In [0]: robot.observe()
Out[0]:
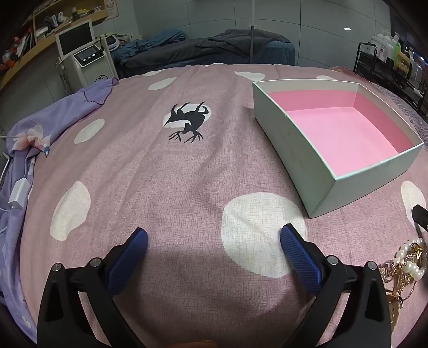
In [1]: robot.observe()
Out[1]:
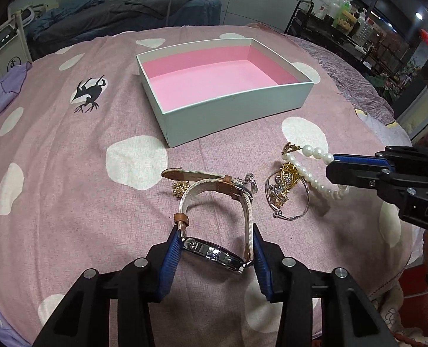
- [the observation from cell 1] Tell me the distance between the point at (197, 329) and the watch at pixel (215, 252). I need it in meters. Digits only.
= 0.083
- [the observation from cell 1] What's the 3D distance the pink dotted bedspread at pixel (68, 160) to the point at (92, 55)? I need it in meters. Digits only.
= 0.296
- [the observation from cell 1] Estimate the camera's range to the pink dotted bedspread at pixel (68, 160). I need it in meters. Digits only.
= 0.154
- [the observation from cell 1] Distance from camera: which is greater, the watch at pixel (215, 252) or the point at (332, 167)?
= point at (332, 167)
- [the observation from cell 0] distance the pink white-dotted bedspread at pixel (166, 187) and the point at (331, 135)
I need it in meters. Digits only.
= 0.192
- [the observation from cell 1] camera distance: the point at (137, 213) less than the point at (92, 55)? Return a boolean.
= true
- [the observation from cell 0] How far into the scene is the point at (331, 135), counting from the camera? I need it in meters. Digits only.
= 0.155
